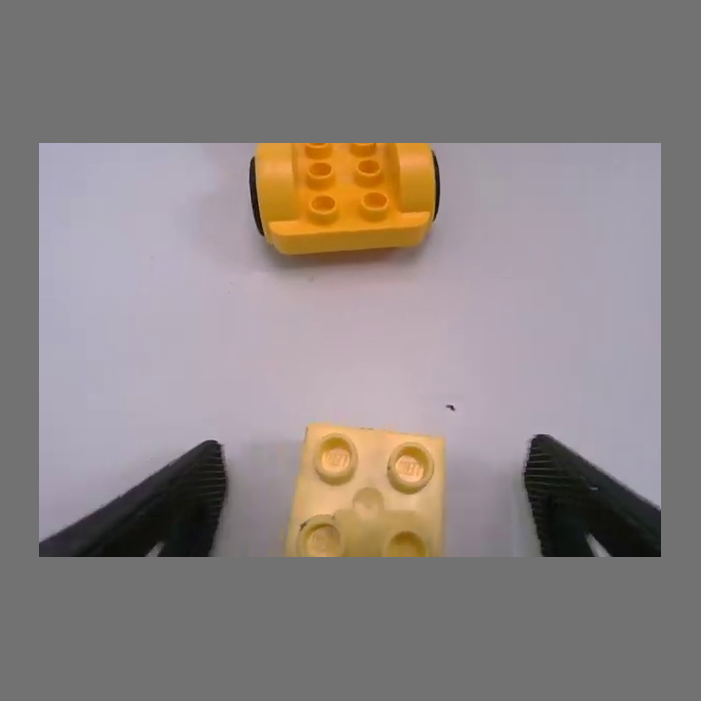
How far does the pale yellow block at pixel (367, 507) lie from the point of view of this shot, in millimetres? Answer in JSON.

{"result_mm": 80}

